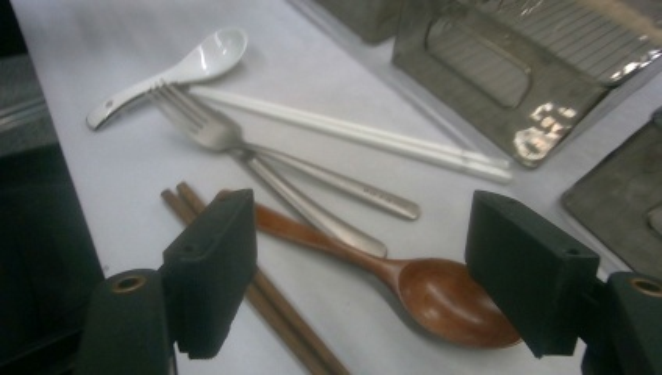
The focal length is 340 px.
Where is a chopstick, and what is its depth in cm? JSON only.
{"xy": [467, 161], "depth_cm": 23.8}
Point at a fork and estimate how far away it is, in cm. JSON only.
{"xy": [208, 127], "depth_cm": 23.7}
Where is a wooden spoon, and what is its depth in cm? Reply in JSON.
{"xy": [447, 302], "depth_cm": 17.0}
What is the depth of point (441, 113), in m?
0.267
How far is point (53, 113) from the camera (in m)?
0.250
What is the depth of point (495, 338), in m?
0.161
